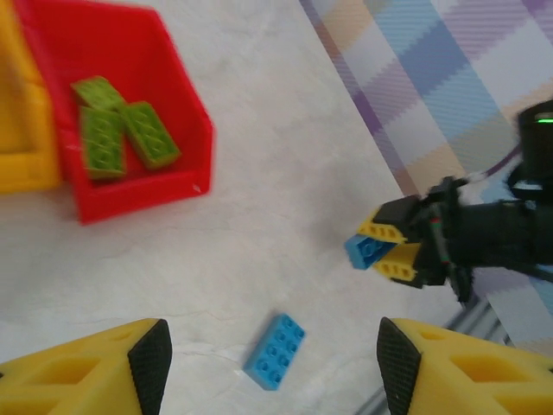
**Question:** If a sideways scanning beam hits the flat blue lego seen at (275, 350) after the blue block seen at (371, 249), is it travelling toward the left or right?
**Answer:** Left

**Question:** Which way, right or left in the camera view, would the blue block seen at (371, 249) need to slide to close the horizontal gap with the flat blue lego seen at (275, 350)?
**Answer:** Left

